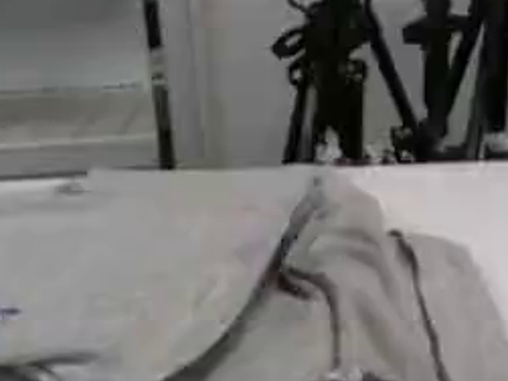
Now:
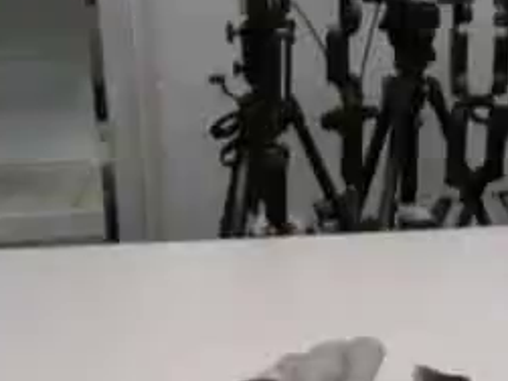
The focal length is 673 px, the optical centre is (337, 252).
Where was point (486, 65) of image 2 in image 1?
out of view
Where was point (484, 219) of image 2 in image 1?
out of view
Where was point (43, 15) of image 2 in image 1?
out of view
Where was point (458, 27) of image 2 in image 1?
out of view
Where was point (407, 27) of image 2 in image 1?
out of view
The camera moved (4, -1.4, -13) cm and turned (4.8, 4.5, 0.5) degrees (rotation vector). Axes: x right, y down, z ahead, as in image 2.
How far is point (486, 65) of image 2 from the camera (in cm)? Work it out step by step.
Match in image 1: out of view, so can't triangulate
Estimated depth ≈ 159.1 cm
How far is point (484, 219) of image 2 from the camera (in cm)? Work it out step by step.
Match in image 1: out of view, so can't triangulate
Estimated depth ≈ 133.9 cm
